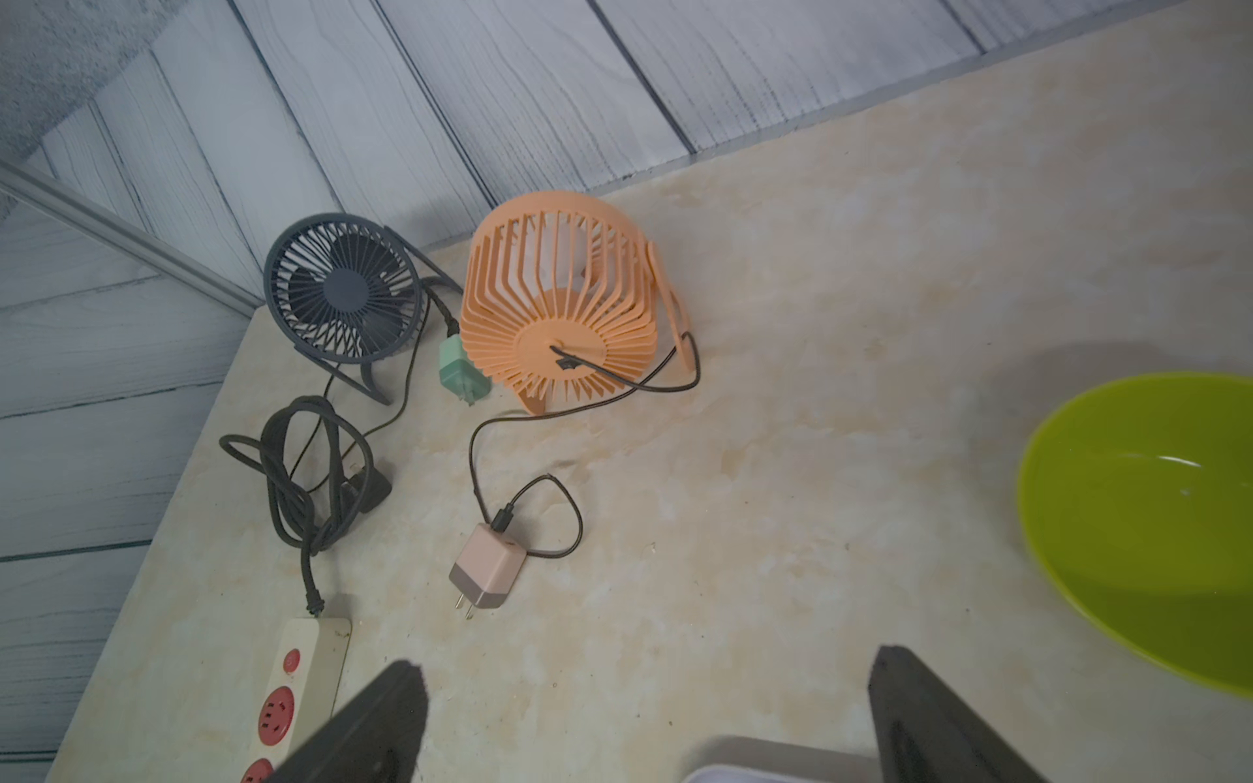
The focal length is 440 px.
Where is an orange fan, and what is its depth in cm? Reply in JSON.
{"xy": [568, 281], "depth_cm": 24.7}
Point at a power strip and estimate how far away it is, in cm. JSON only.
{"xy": [302, 689], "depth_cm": 33.8}
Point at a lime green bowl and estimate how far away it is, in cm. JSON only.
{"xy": [1137, 463], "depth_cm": 20.3}
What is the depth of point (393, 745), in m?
0.08
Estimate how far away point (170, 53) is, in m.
0.39
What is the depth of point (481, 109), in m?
0.40
